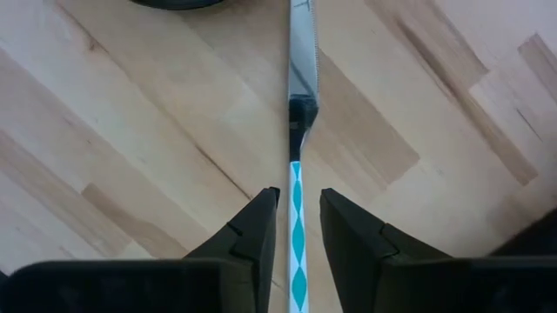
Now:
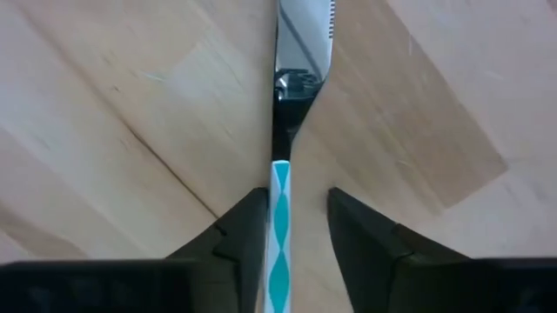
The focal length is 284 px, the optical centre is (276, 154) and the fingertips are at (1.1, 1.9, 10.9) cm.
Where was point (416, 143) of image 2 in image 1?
[367, 146]
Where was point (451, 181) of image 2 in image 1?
[389, 167]
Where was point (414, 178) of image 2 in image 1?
[368, 167]
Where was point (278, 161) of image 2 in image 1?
[293, 161]
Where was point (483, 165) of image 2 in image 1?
[406, 157]
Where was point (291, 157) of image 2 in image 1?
[300, 159]
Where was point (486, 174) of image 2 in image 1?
[408, 162]
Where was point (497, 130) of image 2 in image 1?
[410, 137]
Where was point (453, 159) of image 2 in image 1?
[388, 154]
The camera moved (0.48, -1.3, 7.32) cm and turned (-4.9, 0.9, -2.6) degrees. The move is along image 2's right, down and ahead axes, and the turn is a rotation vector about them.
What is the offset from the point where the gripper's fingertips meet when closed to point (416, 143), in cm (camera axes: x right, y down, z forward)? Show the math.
In image 1: (367, 146)
Lens distortion: small
Corrected for the turn = (367, 146) rotated by (4.9, -0.9, 2.6) degrees = (363, 126)
Parallax in x = 363 − 416 = -53 px
Pixels from centre = 363 − 276 = 87 px
Depth = (focal length × move right − pixels from centre × move ahead) ÷ parallax = (284 × 0.48 − 87 × 7.32) ÷ (-53) = (136.32 − 636.84) ÷ (-53) = -500.52 ÷ (-53) = 9.4 cm
Right of the camera = (x − centre x) × depth ÷ focal length = (416 − 276) × 9.4 ÷ 284 = 4.6 cm
Down from the camera = (y − centre y) × depth ÷ focal length = (143 − 154) × 9.4 ÷ 284 = -0.4 cm
Offset = (right, down, depth) − fingertips = (4.6, -0.4, 9.4) − (1.1, 1.9, 10.9) = (3.5, -2.3, -1.5) cm
Between the fingers? no
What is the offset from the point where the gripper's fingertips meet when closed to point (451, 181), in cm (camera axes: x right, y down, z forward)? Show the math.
In image 1: (389, 167)
Lens distortion: small
Corrected for the turn = (389, 167) rotated by (4.9, -0.9, 2.6) degrees = (384, 148)
Parallax in x = 384 − 451 = -67 px
Pixels from centre = 384 − 276 = 108 px
Depth = (focal length × move right − pixels from centre × move ahead) ÷ parallax = (284 × 0.48 − 108 × 7.32) ÷ (-67) = (136.32 − 790.56) ÷ (-67) = -654.24 ÷ (-67) = 9.8 cm
Right of the camera = (x − centre x) × depth ÷ focal length = (451 − 276) × 9.8 ÷ 284 = 6.0 cm
Down from the camera = (y − centre y) × depth ÷ focal length = (181 − 154) × 9.8 ÷ 284 = 0.9 cm
Offset = (right, down, depth) − fingertips = (6.0, 0.9, 9.8) − (1.1, 1.9, 10.9) = (4.9, -1.0, -1.1) cm
Between the fingers? no
